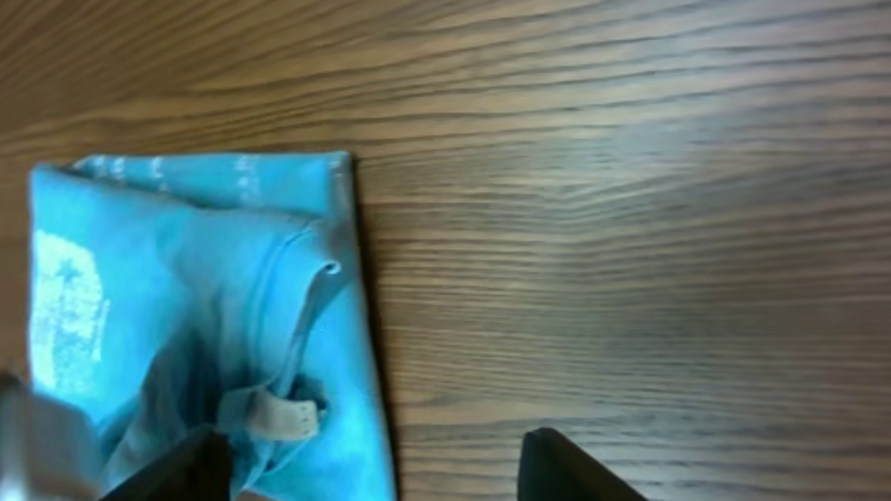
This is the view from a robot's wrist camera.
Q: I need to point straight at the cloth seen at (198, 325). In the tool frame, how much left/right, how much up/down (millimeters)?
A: 86 millimeters left; 75 millimeters down
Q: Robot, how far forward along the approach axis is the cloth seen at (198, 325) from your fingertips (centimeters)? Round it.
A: 16 centimeters
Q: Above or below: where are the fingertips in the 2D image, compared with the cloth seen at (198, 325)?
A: below
